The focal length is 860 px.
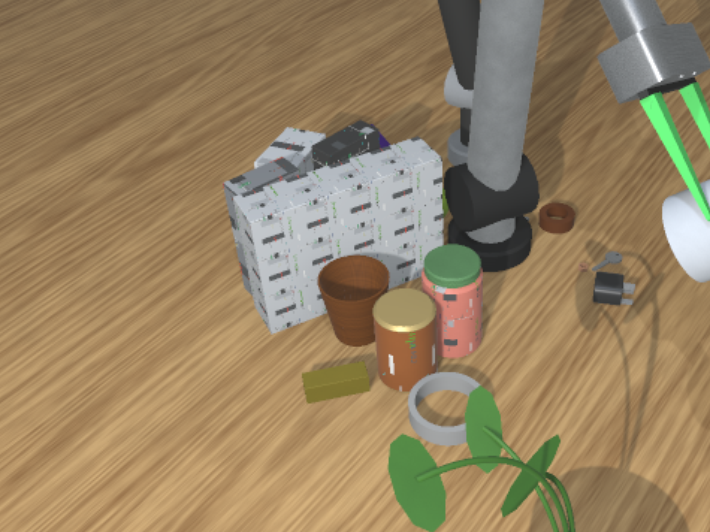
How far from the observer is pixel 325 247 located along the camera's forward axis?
1.10 m

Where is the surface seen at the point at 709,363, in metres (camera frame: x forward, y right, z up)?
(1.047, 0.432, -0.120)

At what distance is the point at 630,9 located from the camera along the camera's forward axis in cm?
72.7

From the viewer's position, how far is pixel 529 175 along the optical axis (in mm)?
1152

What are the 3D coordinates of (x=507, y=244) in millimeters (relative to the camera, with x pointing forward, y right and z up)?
(1197, 212, 30)

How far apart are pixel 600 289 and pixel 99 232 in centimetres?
75.6

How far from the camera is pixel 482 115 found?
1.06 m

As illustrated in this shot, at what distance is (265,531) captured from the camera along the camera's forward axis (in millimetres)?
919

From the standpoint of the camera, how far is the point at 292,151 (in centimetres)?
121.0

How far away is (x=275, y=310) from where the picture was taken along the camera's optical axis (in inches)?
44.24

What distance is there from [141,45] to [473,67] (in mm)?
878

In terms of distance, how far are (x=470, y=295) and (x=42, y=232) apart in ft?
2.35

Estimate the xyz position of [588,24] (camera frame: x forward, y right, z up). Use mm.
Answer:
(1779, 485, 502)

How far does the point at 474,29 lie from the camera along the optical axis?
1218 mm

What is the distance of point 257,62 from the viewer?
1.76 metres
